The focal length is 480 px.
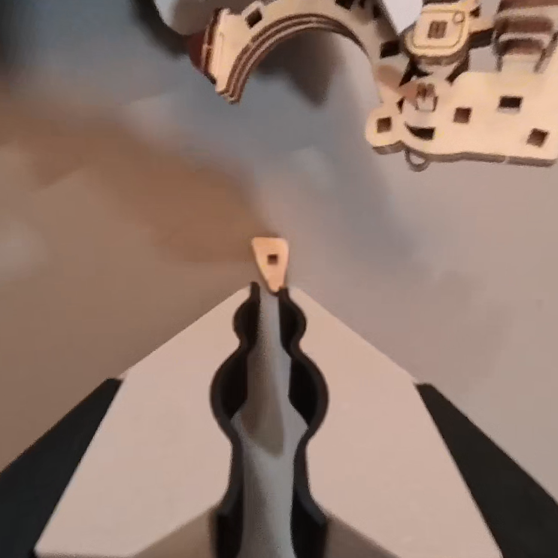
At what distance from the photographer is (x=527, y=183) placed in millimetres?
160

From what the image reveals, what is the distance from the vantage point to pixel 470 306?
154 mm

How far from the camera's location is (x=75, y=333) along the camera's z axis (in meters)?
0.157

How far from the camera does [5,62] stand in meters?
0.175

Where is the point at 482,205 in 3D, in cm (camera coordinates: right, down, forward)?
(6.5, -2.2, 15.9)

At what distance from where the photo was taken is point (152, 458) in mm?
75

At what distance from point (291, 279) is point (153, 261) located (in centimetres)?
4.6

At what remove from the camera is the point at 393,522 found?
6.5cm

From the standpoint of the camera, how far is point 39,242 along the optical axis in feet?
0.534

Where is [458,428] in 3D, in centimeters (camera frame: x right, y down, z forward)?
(3.1, 2.7, 8.2)

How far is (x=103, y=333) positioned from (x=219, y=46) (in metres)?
0.091

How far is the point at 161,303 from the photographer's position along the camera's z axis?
157mm

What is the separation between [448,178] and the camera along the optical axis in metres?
0.162

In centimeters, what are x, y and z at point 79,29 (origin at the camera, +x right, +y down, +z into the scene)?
(-6.9, -8.4, 17.6)
